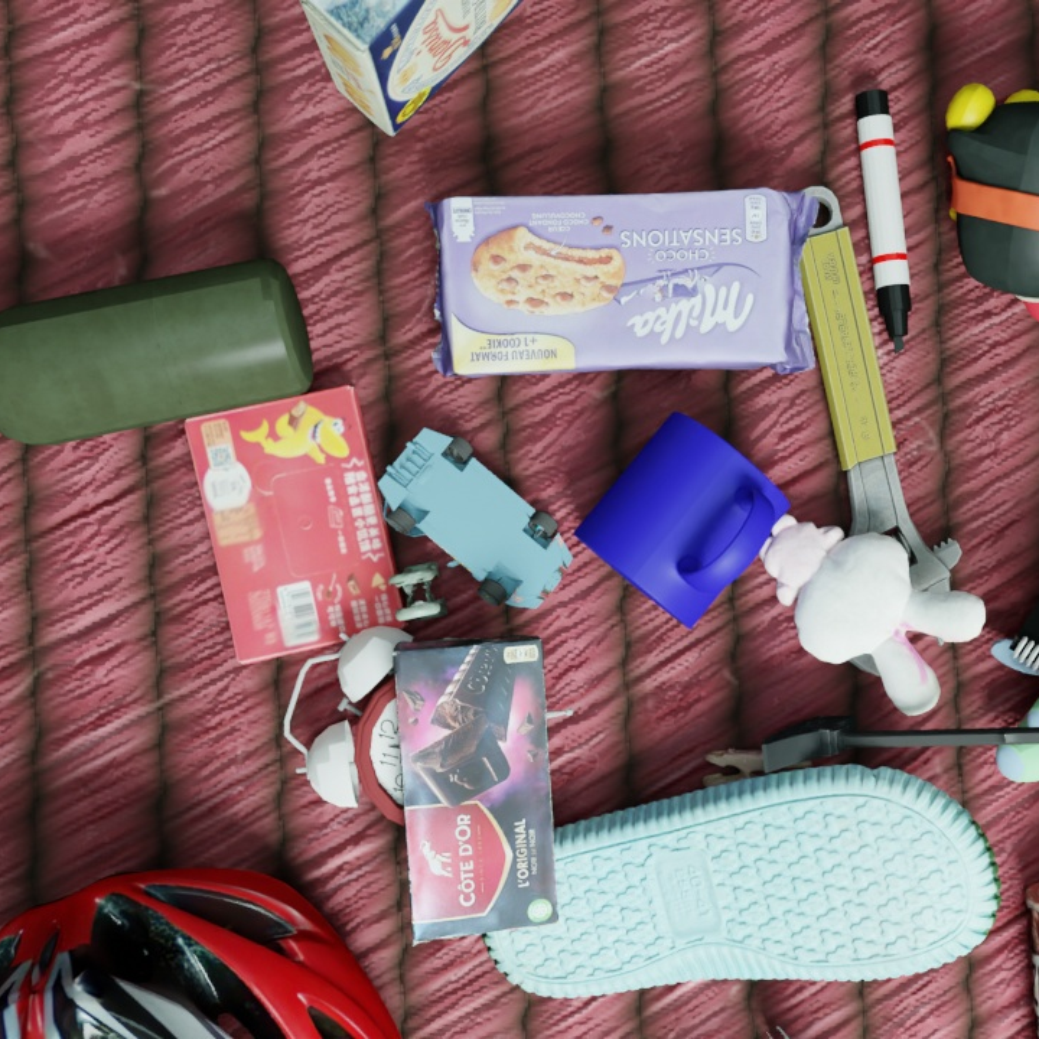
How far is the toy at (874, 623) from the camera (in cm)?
70.8
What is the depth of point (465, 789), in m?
0.654
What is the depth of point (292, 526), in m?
0.693
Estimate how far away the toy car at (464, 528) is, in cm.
70.7
